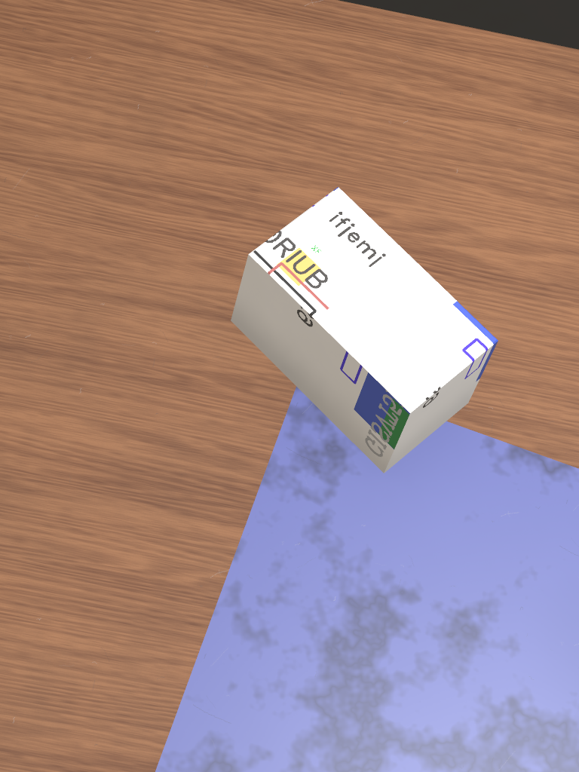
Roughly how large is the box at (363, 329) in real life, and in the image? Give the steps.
Real size ≈ 14.2 cm
Edge pixels: (271, 237), (450, 416)
Size in pixels = √((450 - 271)² + (416 - 237)²) = 253 px
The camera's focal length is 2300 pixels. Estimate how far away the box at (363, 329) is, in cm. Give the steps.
Distance = focal length × real size / size in pixels = 2300 × 14.2 / 253 = 129.1 cm
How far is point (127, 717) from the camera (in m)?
1.16
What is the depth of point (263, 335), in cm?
125.3
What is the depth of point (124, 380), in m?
1.25
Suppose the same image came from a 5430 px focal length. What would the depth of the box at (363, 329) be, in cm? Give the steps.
Distance = focal length × real size / size in pixels = 5430 × 14.2 / 253 = 304.8 cm
